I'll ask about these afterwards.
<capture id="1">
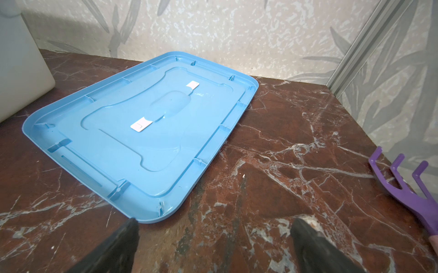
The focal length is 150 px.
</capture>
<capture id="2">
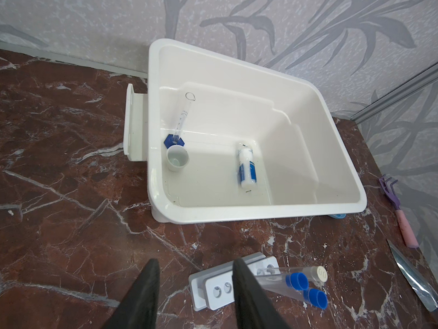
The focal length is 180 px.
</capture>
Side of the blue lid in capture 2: right.
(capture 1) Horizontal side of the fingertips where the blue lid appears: left
